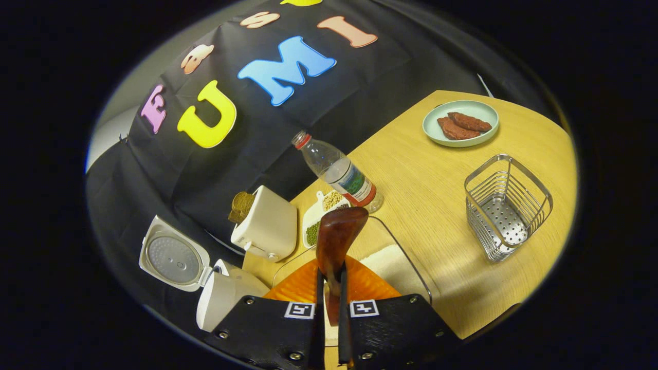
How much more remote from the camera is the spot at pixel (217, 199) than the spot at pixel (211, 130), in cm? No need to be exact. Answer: ~17 cm
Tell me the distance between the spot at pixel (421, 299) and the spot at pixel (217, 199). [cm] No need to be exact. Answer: ~98 cm
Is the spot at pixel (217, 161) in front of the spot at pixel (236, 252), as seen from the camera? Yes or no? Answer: yes
